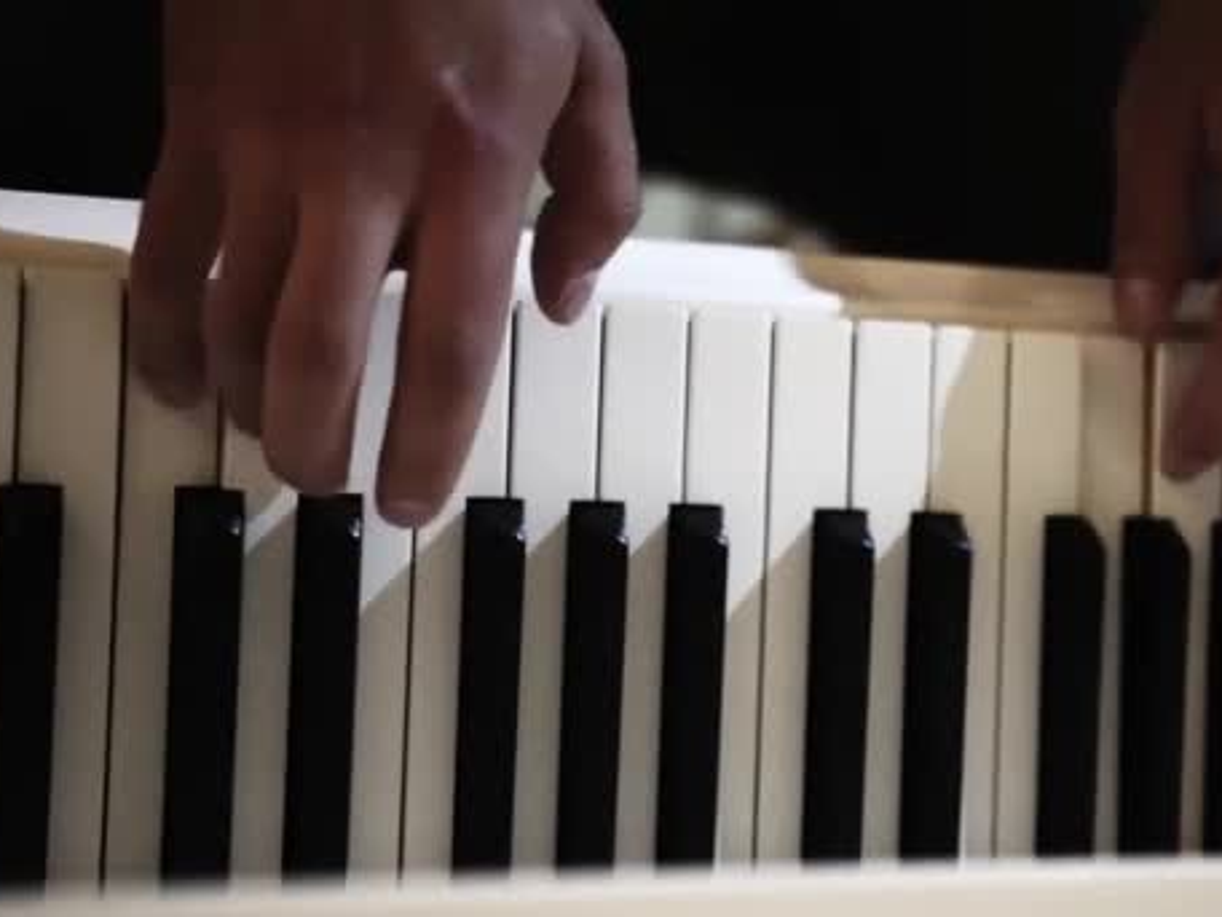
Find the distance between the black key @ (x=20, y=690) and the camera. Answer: 60.6 centimeters.
